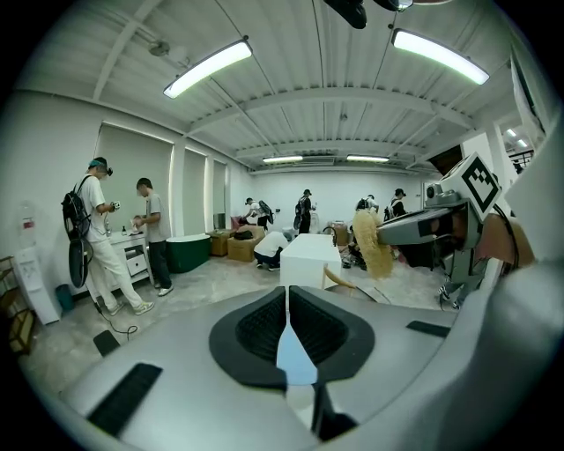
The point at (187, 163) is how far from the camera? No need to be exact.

About 2.5 metres

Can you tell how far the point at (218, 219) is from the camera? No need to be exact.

About 3.7 metres

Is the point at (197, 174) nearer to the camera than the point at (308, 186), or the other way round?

The point at (197, 174)

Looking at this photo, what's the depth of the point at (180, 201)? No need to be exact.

About 2.3 metres

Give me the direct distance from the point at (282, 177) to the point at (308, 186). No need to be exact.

About 1.0 metres

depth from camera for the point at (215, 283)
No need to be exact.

About 1.8 metres

